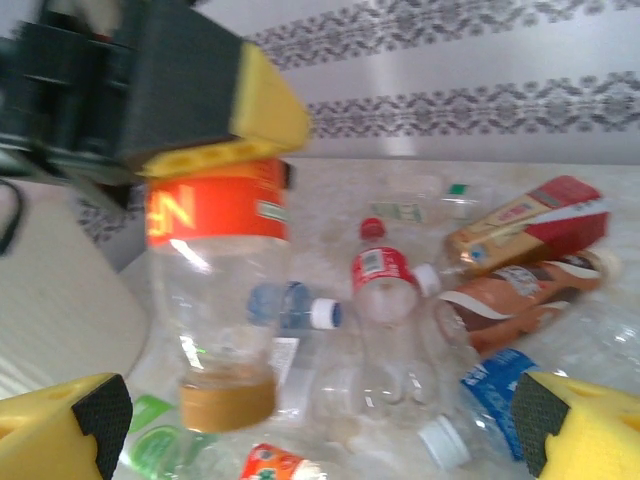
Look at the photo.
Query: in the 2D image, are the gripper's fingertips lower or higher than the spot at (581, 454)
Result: higher
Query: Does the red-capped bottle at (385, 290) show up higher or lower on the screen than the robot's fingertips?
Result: higher
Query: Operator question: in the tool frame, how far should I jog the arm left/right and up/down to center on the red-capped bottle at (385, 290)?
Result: 2.4 inches right, 4.9 inches down
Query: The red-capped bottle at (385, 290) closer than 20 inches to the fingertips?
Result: yes
